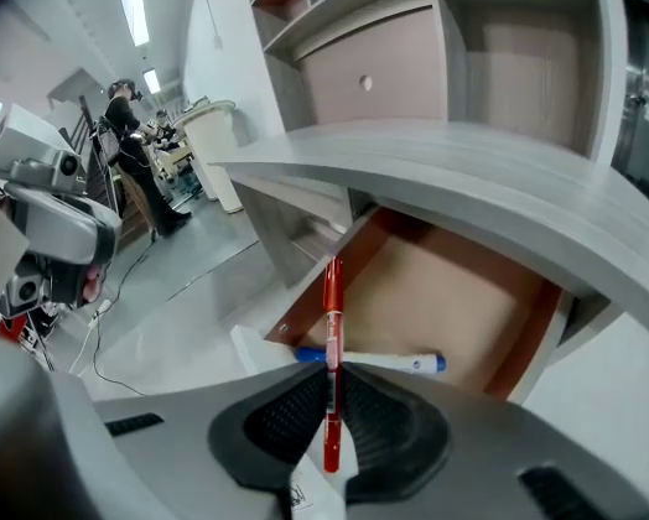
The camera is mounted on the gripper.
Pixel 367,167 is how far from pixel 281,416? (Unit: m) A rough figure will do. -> Around 0.12 meters
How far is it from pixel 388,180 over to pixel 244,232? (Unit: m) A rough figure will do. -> Around 1.11 meters
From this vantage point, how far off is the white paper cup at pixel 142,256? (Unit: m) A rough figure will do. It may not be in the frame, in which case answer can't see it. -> can't see it
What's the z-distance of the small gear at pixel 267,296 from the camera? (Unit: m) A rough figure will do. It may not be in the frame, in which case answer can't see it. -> can't see it
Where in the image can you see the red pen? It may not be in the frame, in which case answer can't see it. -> 331,341
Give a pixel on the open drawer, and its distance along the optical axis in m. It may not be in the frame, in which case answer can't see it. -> 458,299, 0.14 meters
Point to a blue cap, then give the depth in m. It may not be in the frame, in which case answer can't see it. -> 310,354, 0.18 meters
